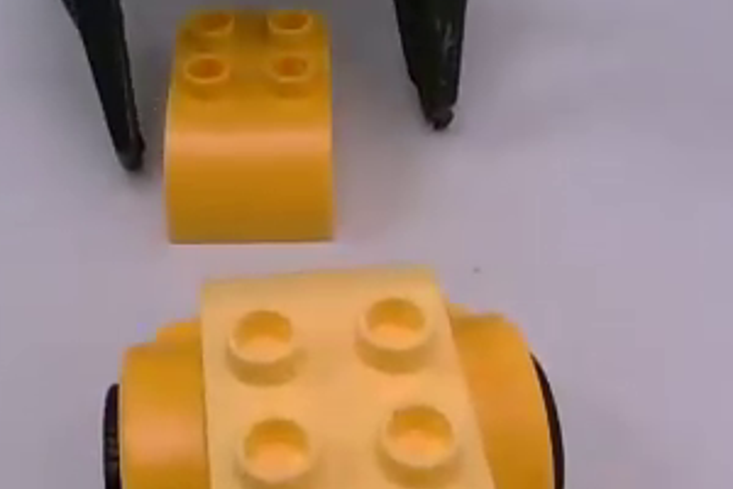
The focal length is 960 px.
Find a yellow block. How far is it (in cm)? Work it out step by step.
Pixel: (247, 121)
Endpoints: (167, 125), (331, 125)
Span in pixels = 331 − 167 = 164 px
Actual span ≈ 3.1 cm
Distance = focal length × actual span ÷ span in pixels = 960 × 3.1 ÷ 164 = 18.1 cm
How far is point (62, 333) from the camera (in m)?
0.175
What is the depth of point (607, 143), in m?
0.202
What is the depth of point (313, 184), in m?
0.181
